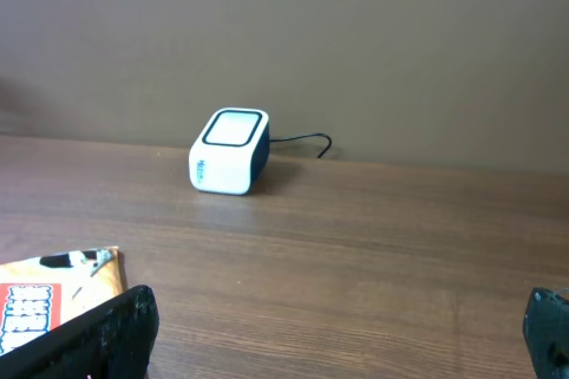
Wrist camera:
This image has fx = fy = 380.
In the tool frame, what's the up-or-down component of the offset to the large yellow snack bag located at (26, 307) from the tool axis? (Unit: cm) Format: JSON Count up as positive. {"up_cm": -14.8}
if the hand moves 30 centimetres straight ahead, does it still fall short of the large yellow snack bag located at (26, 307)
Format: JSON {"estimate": false}
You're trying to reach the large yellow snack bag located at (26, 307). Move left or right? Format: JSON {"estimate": "left"}
